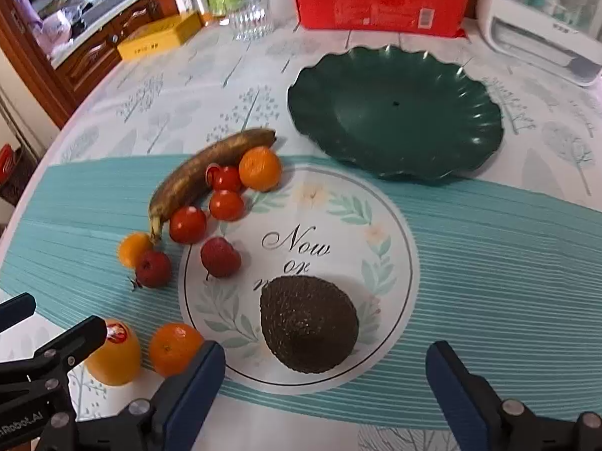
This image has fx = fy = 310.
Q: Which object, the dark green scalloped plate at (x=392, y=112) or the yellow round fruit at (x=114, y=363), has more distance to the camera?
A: the dark green scalloped plate
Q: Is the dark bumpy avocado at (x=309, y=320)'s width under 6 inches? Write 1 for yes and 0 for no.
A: 1
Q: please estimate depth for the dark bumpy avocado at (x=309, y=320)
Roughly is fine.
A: about 7 inches
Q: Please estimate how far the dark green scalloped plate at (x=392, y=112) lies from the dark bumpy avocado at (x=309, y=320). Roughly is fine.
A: about 10 inches
